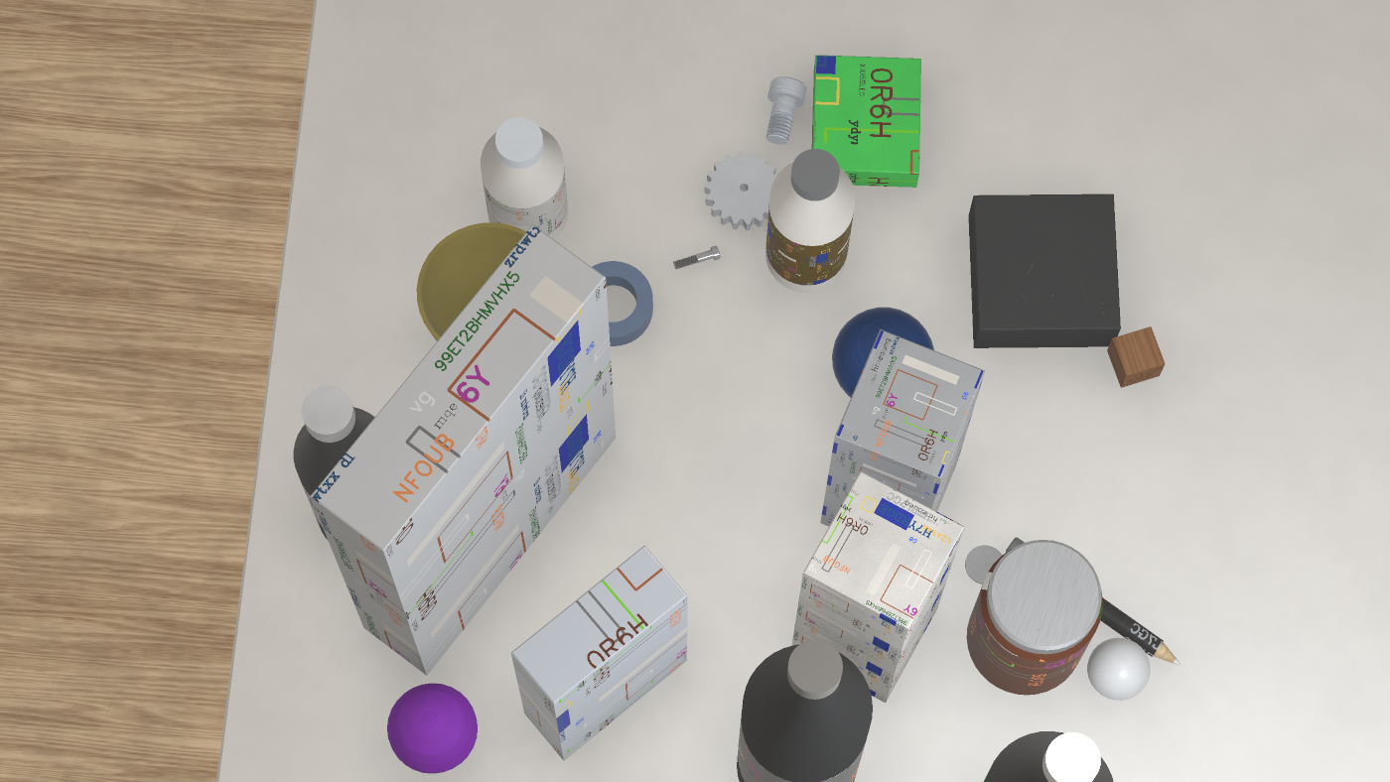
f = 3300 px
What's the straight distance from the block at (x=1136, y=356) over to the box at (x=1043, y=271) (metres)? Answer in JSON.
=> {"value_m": 0.08}
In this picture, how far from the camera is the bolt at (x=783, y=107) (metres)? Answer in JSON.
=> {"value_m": 2.21}
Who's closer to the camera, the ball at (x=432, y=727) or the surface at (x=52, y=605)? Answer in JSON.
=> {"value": "ball at (x=432, y=727)"}
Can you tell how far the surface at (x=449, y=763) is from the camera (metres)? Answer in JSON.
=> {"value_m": 2.06}
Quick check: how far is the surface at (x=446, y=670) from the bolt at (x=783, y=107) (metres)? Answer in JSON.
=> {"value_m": 0.44}
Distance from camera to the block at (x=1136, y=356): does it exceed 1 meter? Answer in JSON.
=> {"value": true}
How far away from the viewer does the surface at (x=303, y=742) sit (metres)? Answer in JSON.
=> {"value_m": 2.10}
